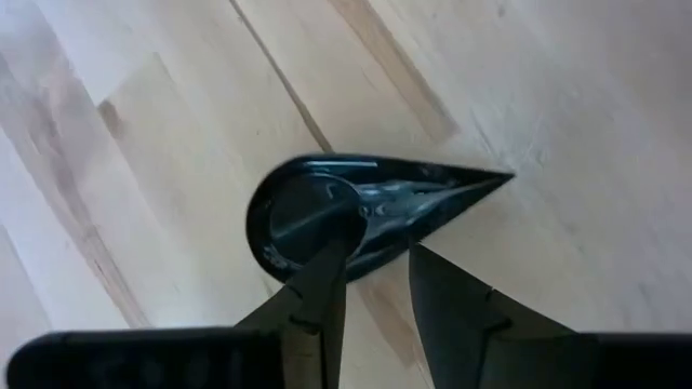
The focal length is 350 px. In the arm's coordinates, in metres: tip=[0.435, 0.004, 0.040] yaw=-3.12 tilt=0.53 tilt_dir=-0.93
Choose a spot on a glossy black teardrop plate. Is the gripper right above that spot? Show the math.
Glossy black teardrop plate: pixel (369, 201)
Going straight down, the gripper lands at: (390, 254)
Gap right in the picture ≈ -0.007 m
Gap up in the picture ≈ 0.019 m
Picture right, in the arm's axes = (cos(yaw), sin(yaw)) = (cos(-3.12), sin(-3.12)) = (-1.000, -0.022)
Picture up, in the arm's axes = (-sin(yaw), cos(yaw)) = (0.022, -1.000)
Move = gap right * picture right + gap up * picture up = -0.007 * (-1.000, -0.022) + 0.019 * (0.022, -1.000) = (0.007, -0.019) m
New position = tip + move = (0.435, 0.004) + (0.007, -0.019) = (0.442, -0.015) m
Length of the move = sqrt(0.007^2 + (-0.019)^2) = 0.02025 m
Lined up (within 0.02 m)? 0.02025 >= 0.02, so no
